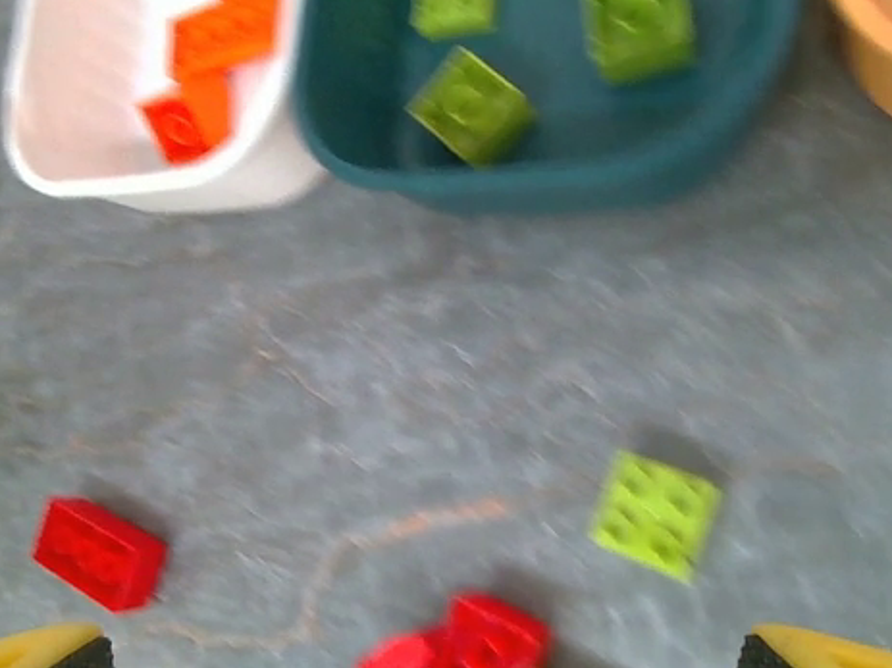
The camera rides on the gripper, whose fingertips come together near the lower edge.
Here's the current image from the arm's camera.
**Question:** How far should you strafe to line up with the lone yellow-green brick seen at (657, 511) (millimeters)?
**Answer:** Right 76 mm.

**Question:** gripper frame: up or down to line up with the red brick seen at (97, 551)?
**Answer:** Down.

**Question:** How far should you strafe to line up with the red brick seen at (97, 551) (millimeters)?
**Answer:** Left 150 mm.

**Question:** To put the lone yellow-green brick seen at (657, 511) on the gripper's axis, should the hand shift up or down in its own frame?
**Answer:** Down.

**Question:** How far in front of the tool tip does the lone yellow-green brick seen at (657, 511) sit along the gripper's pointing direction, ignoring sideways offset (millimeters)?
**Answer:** 129 mm.

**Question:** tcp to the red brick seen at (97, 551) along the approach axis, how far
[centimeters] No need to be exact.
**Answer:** 21 cm.

